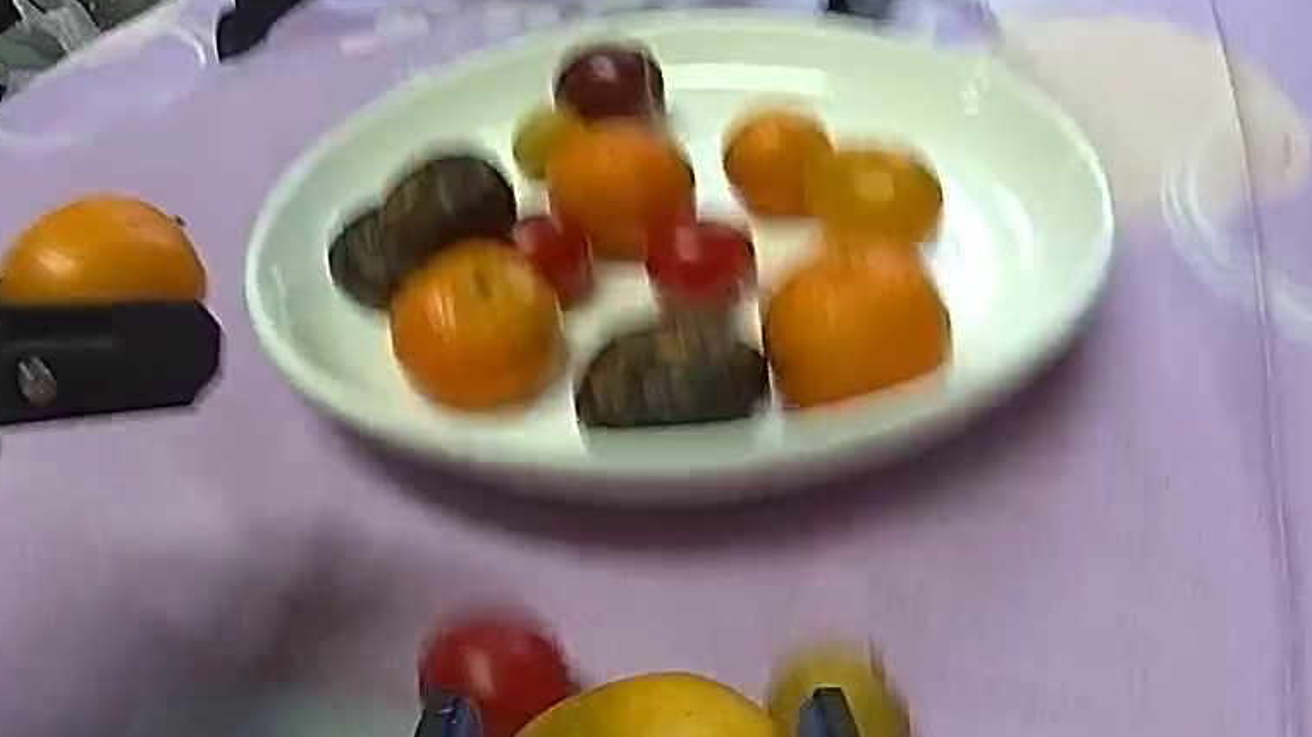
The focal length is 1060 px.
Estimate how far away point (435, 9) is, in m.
0.520
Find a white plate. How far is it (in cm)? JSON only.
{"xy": [1022, 253], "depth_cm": 29.2}
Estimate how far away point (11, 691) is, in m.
0.230
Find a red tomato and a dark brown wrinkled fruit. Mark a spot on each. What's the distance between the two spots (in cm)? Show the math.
Red tomato: pixel (697, 261), depth ≈ 28.4 cm
Dark brown wrinkled fruit: pixel (686, 370), depth ≈ 23.5 cm
Offset across the image ≈ 3.4 cm
Depth offset = 28.4 - 23.5 = 4.9 cm
Distance = √(offset across the image² + depth offset²) = √(3.4² + 4.9²) = 6.0 cm
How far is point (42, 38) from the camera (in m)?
1.085
